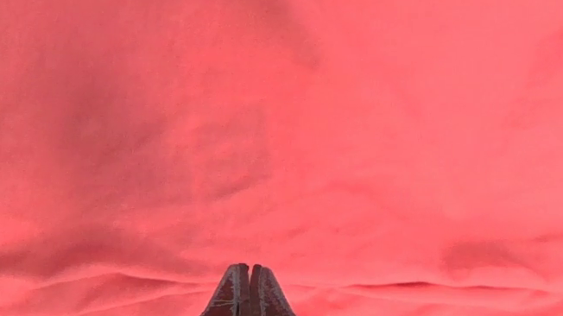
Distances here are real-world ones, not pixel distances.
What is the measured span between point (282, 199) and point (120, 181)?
0.062 m

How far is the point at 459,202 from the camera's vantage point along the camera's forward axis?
249 mm

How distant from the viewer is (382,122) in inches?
8.81

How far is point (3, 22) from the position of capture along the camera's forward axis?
16.8 centimetres

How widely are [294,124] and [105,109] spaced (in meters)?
0.068

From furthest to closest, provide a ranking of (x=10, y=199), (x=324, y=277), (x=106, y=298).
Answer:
(x=324, y=277) → (x=106, y=298) → (x=10, y=199)

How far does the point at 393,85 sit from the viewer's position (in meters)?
0.221

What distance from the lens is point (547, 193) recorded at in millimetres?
265

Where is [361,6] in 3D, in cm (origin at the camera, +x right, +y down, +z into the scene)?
(2.8, -5.3, 20.7)

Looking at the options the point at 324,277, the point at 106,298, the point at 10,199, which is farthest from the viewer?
the point at 324,277

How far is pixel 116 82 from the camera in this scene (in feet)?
0.606

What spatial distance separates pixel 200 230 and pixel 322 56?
7.8 cm

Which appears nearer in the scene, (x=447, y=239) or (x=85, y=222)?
(x=85, y=222)

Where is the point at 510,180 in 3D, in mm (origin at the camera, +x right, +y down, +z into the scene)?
(102, 10, 255)

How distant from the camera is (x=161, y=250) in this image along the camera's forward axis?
20.7 cm

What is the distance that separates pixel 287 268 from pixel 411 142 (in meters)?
0.072

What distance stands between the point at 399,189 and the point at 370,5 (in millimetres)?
75

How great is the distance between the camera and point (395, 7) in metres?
0.212

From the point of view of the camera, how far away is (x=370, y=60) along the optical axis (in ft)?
0.704

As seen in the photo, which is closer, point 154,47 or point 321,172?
point 154,47

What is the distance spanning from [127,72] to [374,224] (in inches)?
4.63

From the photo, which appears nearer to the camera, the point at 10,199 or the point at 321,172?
the point at 10,199

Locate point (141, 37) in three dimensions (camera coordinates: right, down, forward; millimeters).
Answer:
(-46, -39, 184)
